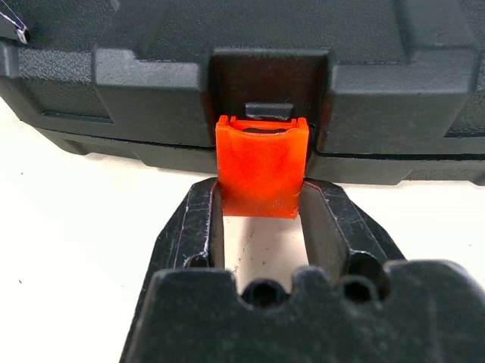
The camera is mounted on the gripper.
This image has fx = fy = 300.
Query: Check this for me: is the red-orange latch narrower than 5.9cm? Yes or no?
Result: yes
Query: To end up at the black tool case located at [130, 79], should the red-orange latch be nudged left or right?
Result: left
Query: To get to the red-orange latch, does the black tool case located at [130, 79] need to travel up or down in the frame?
Result: down
